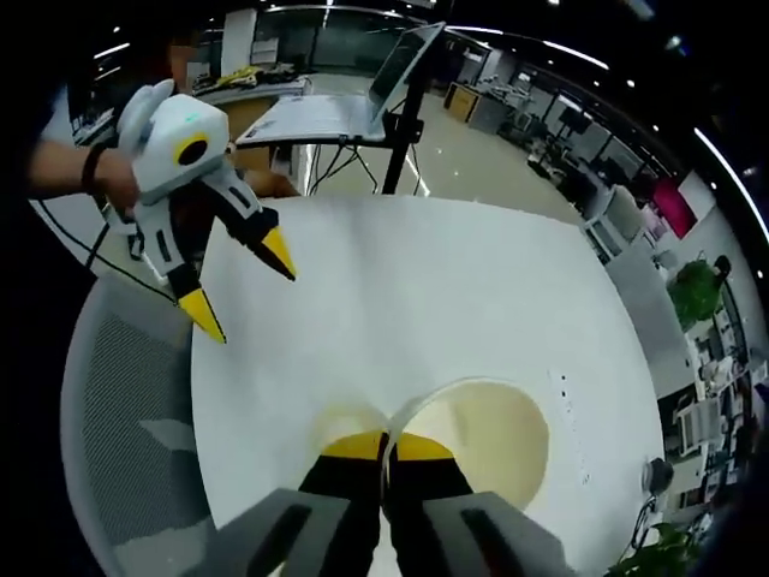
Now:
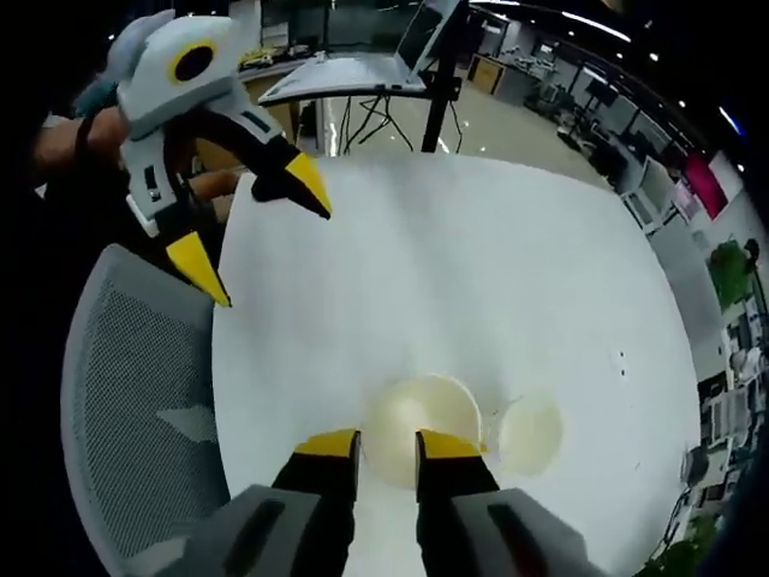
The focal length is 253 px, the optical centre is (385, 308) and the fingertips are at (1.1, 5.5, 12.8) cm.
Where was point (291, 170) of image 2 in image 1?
[266, 243]
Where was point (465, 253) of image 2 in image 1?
[415, 291]
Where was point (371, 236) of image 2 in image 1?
[332, 278]
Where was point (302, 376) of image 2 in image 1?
[270, 398]
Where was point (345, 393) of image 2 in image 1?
[307, 414]
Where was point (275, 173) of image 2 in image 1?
[253, 244]
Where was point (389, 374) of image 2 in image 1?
[345, 397]
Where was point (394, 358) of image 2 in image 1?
[348, 385]
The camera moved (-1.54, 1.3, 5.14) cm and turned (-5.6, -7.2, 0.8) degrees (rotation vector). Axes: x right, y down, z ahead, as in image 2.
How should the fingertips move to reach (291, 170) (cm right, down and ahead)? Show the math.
In image 1: (266, 243)
Lens distortion: too large to triangulate
Depth by eye: about 13.9 cm
Right of the camera: about -6.1 cm
Down from the camera: about -9.0 cm
From the fingertips = (right, down, depth) - fingertips = (-6.1, -9.0, 13.9) - (1.1, 5.5, 12.8) = (-7.2, -14.5, 1.1) cm
Between the fingers? no
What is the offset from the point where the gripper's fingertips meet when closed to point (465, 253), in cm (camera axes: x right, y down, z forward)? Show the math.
In image 1: (415, 291)
Lens distortion: too large to triangulate
Depth by eye: about 33.9 cm
Right of the camera: about 11.3 cm
Down from the camera: about -7.8 cm
From the fingertips = (right, down, depth) - fingertips = (11.3, -7.8, 33.9) - (1.1, 5.5, 12.8) = (10.2, -13.3, 21.1) cm
Between the fingers? no
